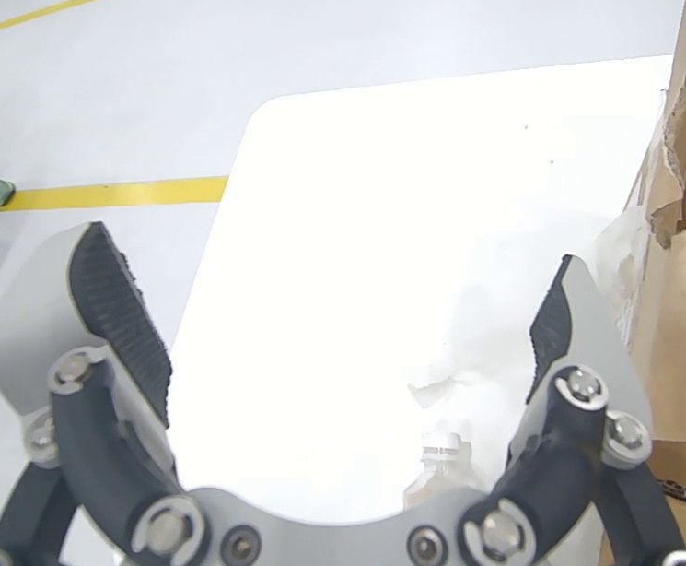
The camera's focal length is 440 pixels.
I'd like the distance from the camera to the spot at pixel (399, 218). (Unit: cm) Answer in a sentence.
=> The range from the camera to the spot at pixel (399, 218) is 46.8 centimetres.
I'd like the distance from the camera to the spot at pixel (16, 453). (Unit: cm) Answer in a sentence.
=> The range from the camera to the spot at pixel (16, 453) is 119.7 centimetres.
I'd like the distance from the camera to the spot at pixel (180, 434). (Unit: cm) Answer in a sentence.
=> The range from the camera to the spot at pixel (180, 434) is 44.2 centimetres.
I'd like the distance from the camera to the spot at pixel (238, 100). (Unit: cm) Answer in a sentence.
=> The range from the camera to the spot at pixel (238, 100) is 155.4 centimetres.
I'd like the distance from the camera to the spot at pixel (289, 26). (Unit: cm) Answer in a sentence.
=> The range from the camera to the spot at pixel (289, 26) is 165.6 centimetres.
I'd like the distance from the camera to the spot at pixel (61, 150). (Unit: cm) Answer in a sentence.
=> The range from the camera to the spot at pixel (61, 150) is 173.2 centimetres.
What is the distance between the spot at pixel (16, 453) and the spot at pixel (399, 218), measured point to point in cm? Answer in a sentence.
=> The Euclidean distance from the spot at pixel (16, 453) to the spot at pixel (399, 218) measures 131.6 centimetres.
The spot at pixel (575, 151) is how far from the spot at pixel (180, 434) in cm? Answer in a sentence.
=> The actual distance between the spot at pixel (180, 434) and the spot at pixel (575, 151) is close to 49.1 centimetres.
